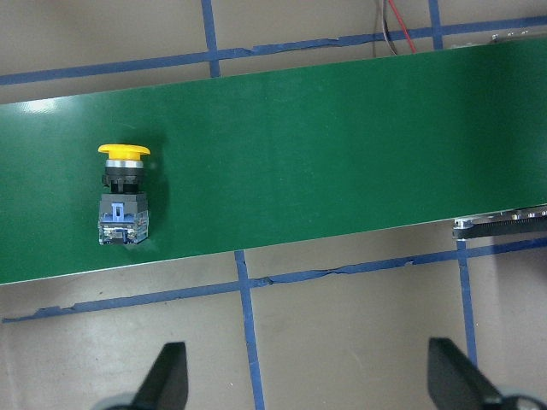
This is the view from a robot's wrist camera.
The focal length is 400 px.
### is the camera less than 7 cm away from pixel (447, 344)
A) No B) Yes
A) No

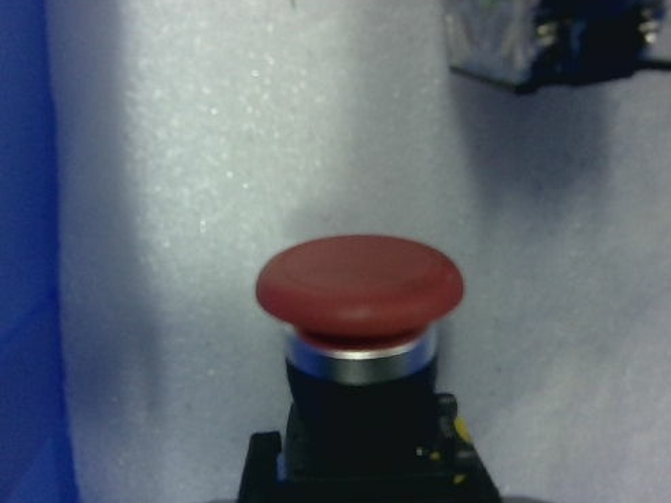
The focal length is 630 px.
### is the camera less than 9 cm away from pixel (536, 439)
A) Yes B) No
B) No

